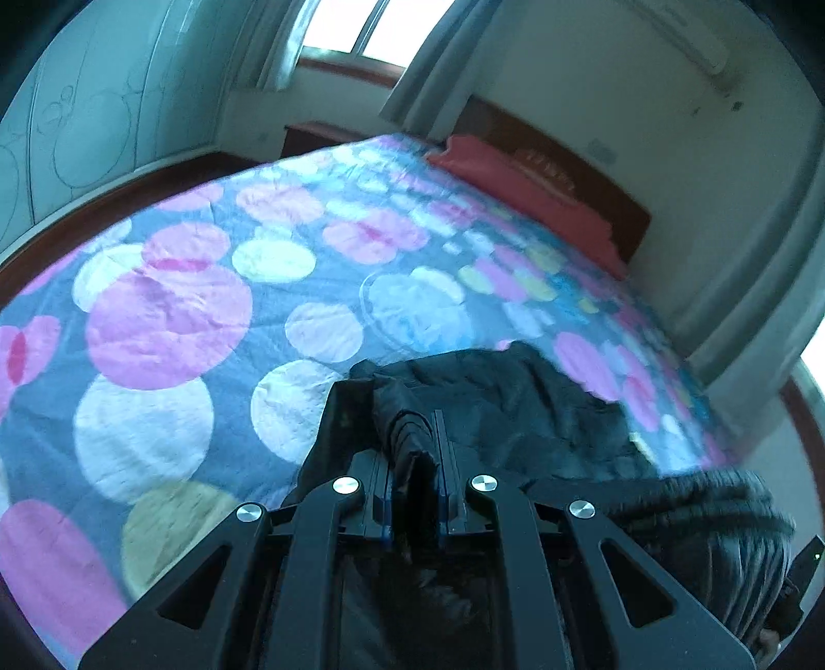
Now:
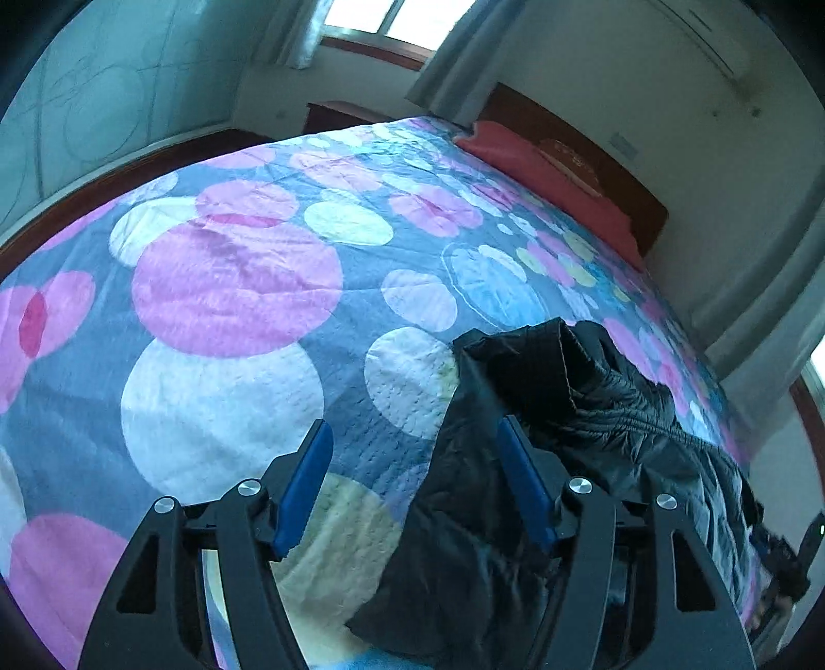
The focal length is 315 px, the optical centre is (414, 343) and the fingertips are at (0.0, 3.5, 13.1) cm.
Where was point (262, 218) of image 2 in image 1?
[194, 262]
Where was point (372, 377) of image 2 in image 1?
[257, 407]
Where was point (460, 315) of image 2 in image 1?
[364, 345]
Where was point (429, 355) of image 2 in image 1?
[319, 386]
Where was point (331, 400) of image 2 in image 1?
[219, 426]
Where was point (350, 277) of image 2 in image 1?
[259, 315]
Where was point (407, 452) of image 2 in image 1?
[279, 474]
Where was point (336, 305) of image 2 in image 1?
[238, 342]
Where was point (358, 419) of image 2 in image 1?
[240, 443]
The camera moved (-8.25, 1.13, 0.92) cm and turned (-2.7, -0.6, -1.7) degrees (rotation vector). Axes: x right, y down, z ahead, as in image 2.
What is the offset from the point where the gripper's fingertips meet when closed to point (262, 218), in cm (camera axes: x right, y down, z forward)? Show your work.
Same point in image 1: (194, 262)
Lens distortion: too large to triangulate
Estimated depth ≈ 24.4 cm
Right of the camera ≈ -13.7 cm
Down from the camera ≈ -11.2 cm
Offset = (right, down, depth) − fingertips = (-13.7, -11.2, 24.4) − (0.0, 3.5, 13.1) = (-13.7, -14.7, 11.3) cm
Is that point where the fingertips would close? no
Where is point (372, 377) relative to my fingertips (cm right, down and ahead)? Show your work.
Same point in image 1: (257, 407)
Lens distortion: too large to triangulate
Estimated depth ≈ 19.0 cm
Right of the camera = (x − centre x) × depth / focal length = (372 − 414) × 19.0 / 315 = -2.5 cm
Down from the camera = (y − centre y) × depth / focal length = (377 − 343) × 19.0 / 315 = 2.1 cm
Offset = (right, down, depth) − fingertips = (-2.5, 2.1, 19.0) − (0.0, 3.5, 13.1) = (-2.5, -1.4, 5.9) cm
Is that point where the fingertips would close? no
